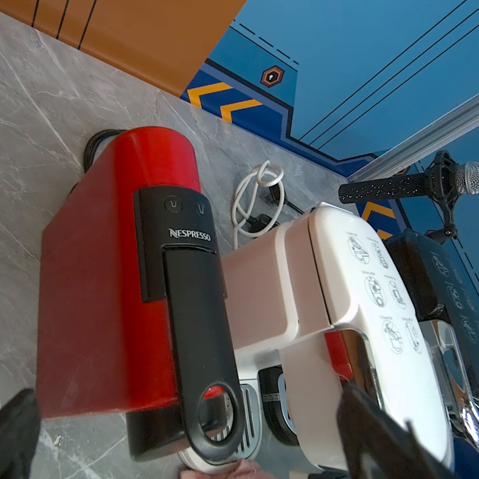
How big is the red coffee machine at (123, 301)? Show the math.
Actual span: about 19.9 cm
Edges: (101, 154), (148, 458)
Apparent span = sqrt((148 - 101)^2 + (458 - 154)^2) = 308 px
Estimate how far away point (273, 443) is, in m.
0.421
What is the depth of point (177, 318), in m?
0.190
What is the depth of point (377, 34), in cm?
58.4
